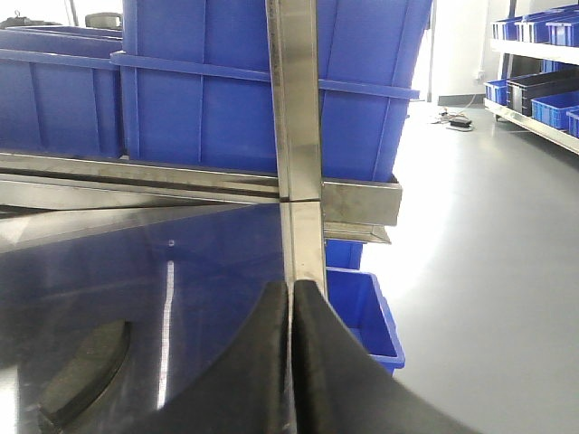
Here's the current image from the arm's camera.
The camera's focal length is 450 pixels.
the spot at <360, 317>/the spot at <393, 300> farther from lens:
the spot at <393, 300>
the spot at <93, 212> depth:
66.5cm
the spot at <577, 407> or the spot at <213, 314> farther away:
the spot at <577, 407>
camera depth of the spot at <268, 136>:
71.9cm
